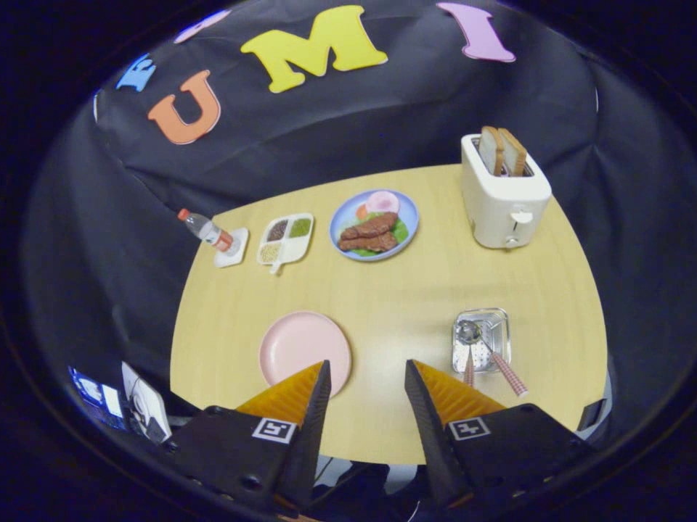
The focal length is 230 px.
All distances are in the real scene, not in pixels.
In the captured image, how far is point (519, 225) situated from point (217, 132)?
89.0 centimetres

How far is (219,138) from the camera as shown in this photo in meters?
0.596

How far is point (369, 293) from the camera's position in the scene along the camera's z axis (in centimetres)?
44.6

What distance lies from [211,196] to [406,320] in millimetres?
928

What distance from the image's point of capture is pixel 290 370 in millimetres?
408

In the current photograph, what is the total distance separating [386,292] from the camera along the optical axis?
43.5cm

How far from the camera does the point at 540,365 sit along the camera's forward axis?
0.251m

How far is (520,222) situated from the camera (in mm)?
282

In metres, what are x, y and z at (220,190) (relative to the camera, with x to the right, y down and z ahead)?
(-0.530, -0.329, 0.809)

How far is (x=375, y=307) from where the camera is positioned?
42.8 cm

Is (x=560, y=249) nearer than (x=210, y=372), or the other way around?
(x=560, y=249)

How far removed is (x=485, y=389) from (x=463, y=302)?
7.31 inches

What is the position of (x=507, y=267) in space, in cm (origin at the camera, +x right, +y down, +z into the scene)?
(29.9, 1.4, 37.0)

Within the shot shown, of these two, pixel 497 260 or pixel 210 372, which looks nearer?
pixel 497 260

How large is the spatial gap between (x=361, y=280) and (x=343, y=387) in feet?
0.795

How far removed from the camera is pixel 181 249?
906 mm

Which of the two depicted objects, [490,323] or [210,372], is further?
[210,372]
